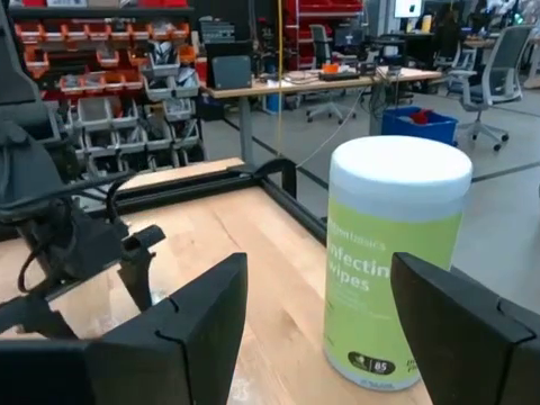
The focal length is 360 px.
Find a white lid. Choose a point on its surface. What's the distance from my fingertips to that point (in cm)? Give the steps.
Where the fingertips would meet: at (319, 265), depth ~ 10.9 cm
White lid: at (408, 169), depth ~ 25.5 cm
Forward = object depth - fingertip depth = 25.5 - 10.9 = 14.6 cm
Right of the fingertips ~ 7.7 cm
Down from the fingertips ~ -4.3 cm
Straight-line distance = sqrt(forward**2 + right**2 + down**2) = sqrt(14.6**2 + 7.7**2 + (-4.3)**2) = 17.1 cm
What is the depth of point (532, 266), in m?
1.822
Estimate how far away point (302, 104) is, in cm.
499.0
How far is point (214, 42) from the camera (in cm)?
211.5
